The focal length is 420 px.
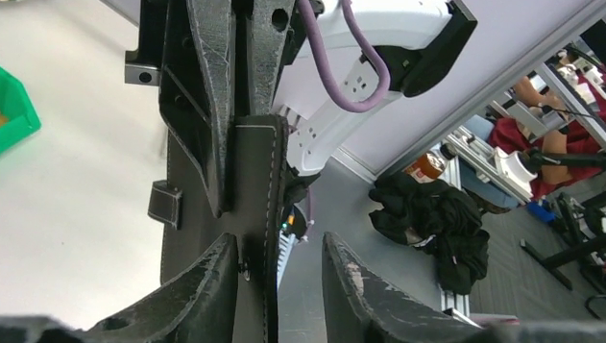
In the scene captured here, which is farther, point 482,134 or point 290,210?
point 482,134

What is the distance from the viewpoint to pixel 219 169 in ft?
0.529

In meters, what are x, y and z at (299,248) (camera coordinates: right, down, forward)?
(-0.008, 0.140, 0.750)

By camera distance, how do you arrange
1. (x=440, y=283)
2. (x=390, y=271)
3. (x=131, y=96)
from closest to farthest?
(x=131, y=96) < (x=390, y=271) < (x=440, y=283)

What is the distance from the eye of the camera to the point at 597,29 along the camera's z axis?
850mm

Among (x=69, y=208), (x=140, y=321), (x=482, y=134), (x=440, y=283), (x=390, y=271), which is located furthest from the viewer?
(x=482, y=134)

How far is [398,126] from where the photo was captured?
0.936 metres

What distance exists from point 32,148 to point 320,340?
20.35 inches

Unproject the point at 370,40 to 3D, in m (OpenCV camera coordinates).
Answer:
(0.064, -0.126, 0.408)

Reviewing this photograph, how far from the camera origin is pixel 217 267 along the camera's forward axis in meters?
0.104

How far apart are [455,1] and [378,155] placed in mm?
577

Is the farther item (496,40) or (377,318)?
(496,40)

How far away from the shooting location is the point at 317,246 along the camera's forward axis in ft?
2.564

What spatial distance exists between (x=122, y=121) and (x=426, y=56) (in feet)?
1.585

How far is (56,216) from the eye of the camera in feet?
1.716

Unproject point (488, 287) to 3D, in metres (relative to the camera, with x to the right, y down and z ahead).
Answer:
(1.197, 0.755, 2.708)

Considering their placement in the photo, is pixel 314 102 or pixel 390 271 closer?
pixel 390 271

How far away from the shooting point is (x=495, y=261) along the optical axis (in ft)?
9.755

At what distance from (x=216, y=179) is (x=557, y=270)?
13.205ft

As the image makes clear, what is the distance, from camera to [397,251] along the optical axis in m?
0.911

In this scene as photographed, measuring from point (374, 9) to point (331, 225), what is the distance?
0.526 metres

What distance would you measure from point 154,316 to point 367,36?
1.212 feet

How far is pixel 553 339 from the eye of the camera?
33mm
